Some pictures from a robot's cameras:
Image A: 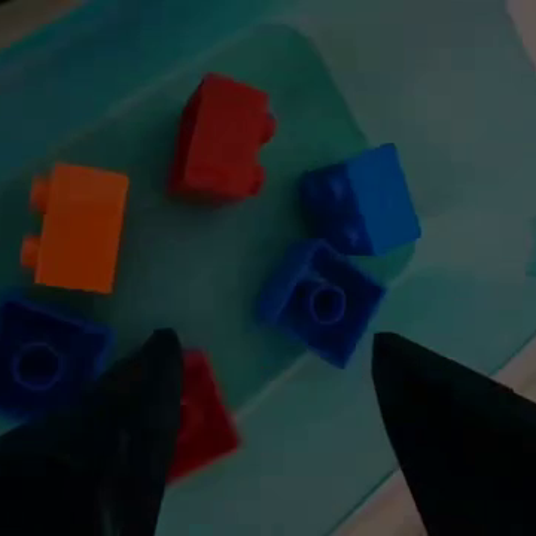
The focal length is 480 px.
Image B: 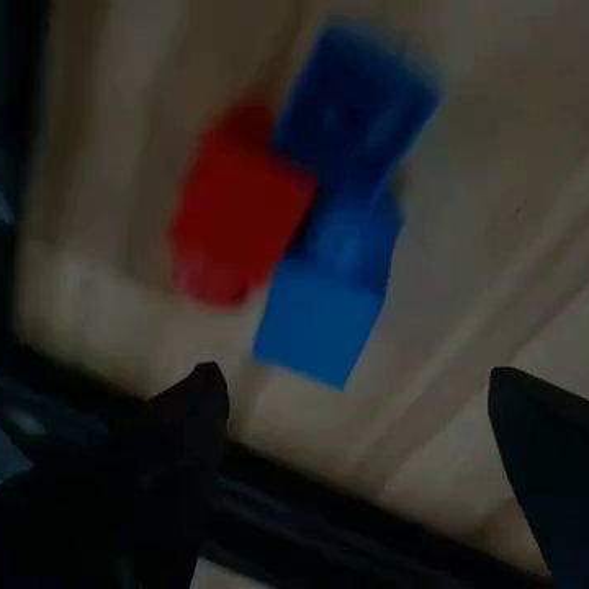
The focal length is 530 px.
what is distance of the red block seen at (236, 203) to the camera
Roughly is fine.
134 mm.
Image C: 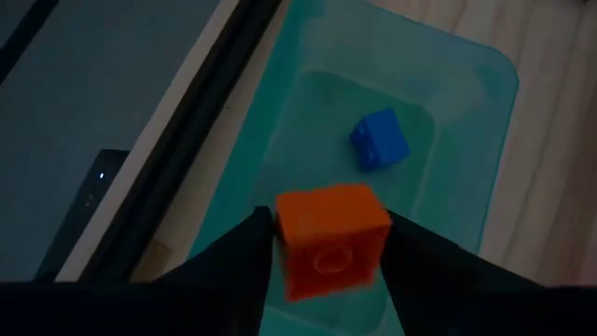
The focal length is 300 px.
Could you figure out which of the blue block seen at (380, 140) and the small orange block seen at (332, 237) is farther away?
That's the blue block.
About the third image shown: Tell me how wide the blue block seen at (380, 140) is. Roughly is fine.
I'd say 34 mm.
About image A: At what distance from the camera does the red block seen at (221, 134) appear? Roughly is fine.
Around 133 mm.
